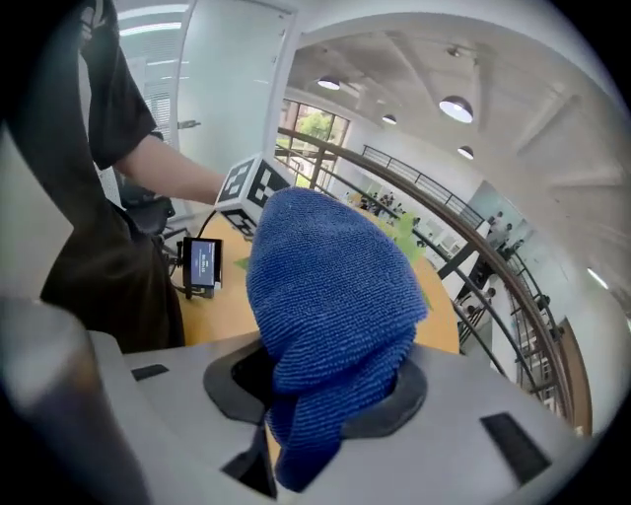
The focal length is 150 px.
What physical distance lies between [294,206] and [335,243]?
0.034 m

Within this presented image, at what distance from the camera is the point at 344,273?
6.8cm

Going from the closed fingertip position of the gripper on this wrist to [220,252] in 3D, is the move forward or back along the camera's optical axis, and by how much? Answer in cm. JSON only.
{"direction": "forward", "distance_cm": 18.8}

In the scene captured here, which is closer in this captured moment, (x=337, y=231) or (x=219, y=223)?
(x=337, y=231)

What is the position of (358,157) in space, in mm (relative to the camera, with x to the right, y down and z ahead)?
(294, -676, 913)

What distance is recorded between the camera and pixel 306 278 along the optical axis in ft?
0.223

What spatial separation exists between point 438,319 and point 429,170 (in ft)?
17.723

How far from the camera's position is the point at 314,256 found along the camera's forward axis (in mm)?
71

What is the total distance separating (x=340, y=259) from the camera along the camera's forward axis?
0.070m

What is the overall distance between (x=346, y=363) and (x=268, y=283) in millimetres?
50

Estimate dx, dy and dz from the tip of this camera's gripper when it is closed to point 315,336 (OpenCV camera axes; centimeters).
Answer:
(0.7, -1.8, -4.9)

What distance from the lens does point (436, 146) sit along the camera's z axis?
10.322ft

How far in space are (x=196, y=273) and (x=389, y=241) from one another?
371 mm

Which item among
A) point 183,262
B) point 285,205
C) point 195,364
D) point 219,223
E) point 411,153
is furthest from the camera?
point 411,153

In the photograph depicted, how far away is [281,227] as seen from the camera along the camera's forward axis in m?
0.080

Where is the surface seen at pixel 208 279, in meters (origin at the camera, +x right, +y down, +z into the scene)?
(-0.240, 0.057, 0.288)

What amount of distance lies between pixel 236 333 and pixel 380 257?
33.6 centimetres

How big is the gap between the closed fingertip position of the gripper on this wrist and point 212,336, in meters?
0.287

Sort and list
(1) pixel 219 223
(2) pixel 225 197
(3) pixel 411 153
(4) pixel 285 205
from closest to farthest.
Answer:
(4) pixel 285 205
(2) pixel 225 197
(1) pixel 219 223
(3) pixel 411 153

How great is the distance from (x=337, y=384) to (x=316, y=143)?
1.549 m

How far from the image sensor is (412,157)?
3.913 meters

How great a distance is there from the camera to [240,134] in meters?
1.189

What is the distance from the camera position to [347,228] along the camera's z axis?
3.07 inches

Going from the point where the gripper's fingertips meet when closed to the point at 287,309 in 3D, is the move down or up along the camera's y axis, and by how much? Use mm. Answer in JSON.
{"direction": "up", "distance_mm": 29}

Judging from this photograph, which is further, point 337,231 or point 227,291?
point 227,291

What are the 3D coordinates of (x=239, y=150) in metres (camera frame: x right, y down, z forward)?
(-0.827, -1.116, 1.307)

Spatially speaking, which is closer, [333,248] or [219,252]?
[333,248]
